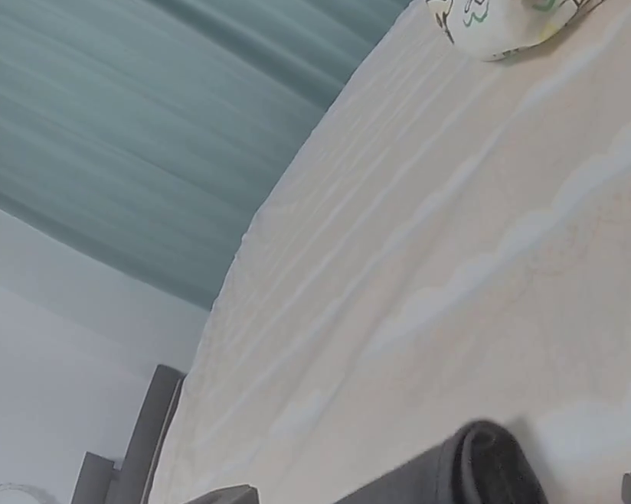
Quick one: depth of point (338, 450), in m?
0.185

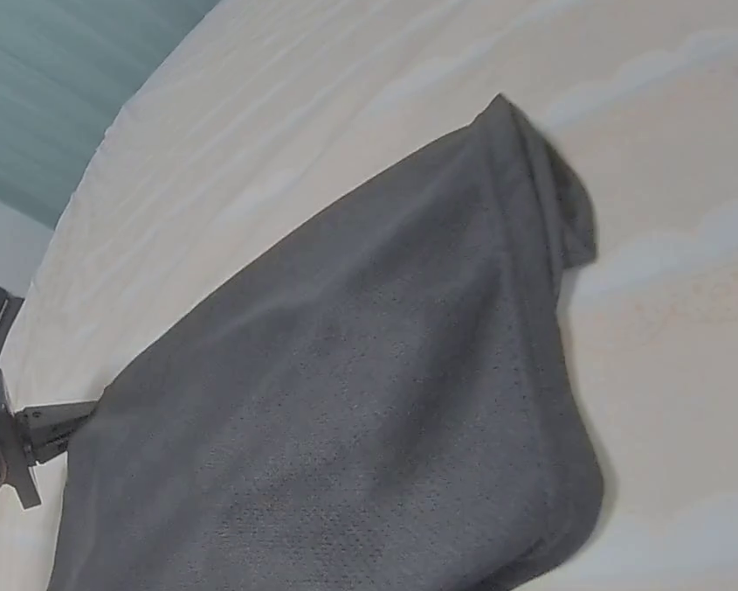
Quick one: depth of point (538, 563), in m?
0.098

